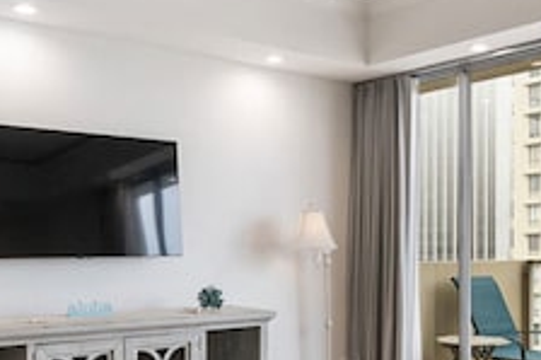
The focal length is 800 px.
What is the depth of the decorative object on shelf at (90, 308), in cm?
430.1
